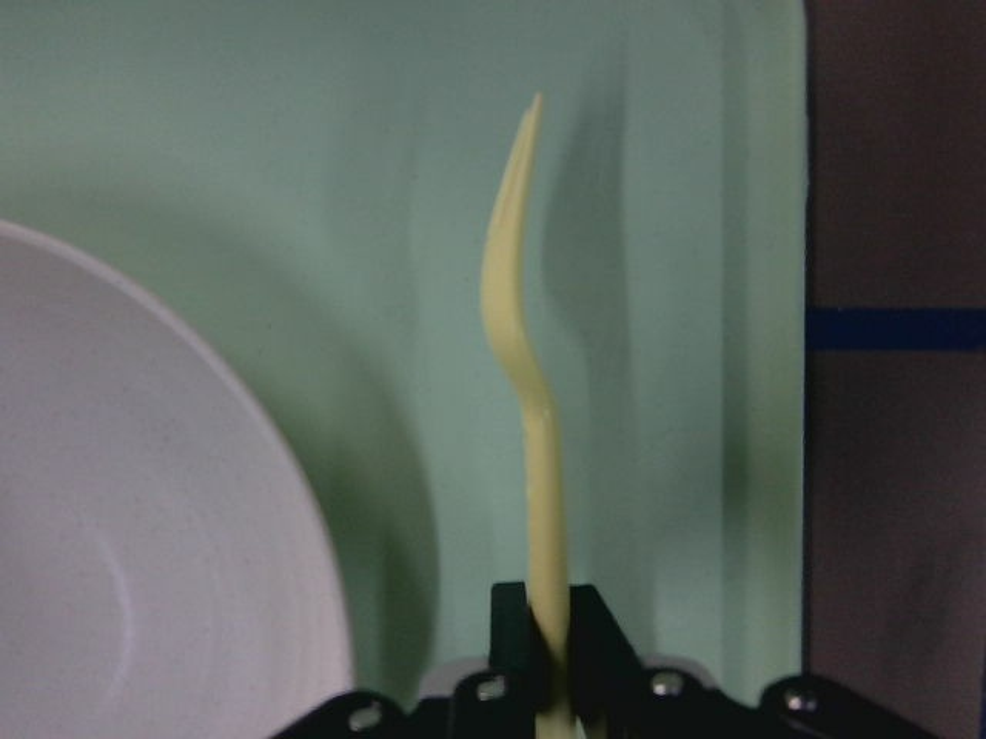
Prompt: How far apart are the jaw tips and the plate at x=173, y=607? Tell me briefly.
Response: Close to 9.3 cm.

